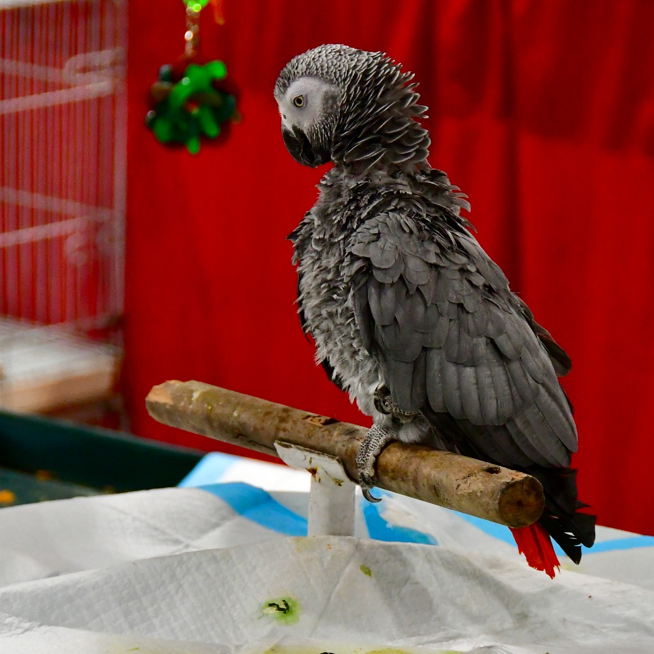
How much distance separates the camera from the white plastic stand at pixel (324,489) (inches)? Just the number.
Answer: 31.3
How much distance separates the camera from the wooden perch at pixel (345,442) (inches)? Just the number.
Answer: 30.3
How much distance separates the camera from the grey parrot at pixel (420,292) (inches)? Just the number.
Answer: 27.9
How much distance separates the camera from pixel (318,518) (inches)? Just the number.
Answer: 31.6
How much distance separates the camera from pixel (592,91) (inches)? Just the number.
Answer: 41.4
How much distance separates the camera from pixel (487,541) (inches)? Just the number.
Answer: 34.6
